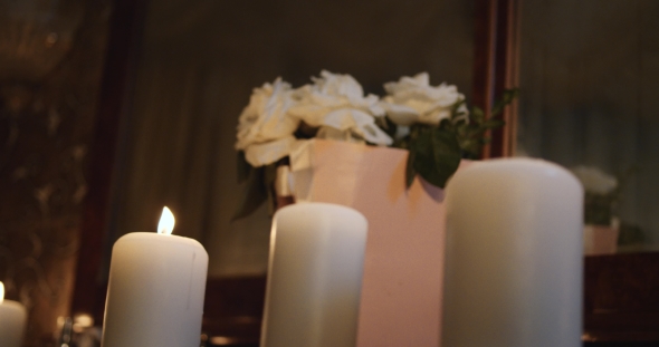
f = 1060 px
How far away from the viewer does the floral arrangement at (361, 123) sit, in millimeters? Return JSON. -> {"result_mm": 996}
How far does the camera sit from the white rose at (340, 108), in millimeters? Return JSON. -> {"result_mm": 1003}
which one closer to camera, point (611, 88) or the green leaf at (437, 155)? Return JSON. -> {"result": "green leaf at (437, 155)"}
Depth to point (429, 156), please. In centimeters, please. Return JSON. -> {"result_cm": 97.3}
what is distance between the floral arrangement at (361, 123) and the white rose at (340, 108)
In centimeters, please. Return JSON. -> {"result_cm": 2.5}
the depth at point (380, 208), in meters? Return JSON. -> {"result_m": 0.971}
